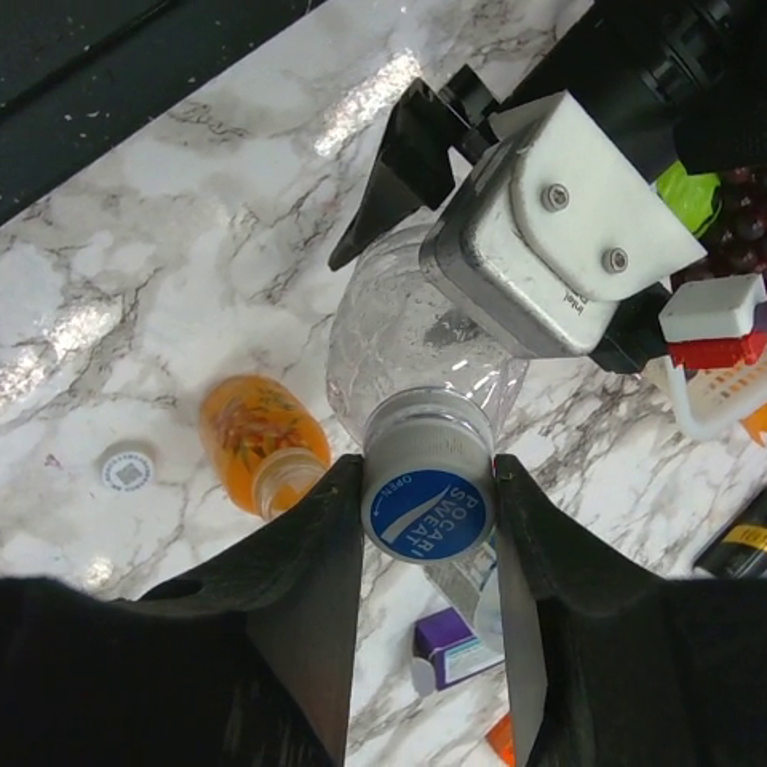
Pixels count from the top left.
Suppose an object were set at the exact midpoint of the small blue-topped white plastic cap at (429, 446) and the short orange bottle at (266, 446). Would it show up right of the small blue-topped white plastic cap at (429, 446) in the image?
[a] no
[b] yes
a

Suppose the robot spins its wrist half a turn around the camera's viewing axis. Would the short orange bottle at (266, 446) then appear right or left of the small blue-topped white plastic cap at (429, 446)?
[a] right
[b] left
a

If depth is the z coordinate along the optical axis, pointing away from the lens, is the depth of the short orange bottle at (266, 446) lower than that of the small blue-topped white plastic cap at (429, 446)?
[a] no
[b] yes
a

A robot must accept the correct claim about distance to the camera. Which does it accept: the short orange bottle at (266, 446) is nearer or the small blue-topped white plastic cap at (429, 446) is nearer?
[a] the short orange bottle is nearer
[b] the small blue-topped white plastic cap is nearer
b

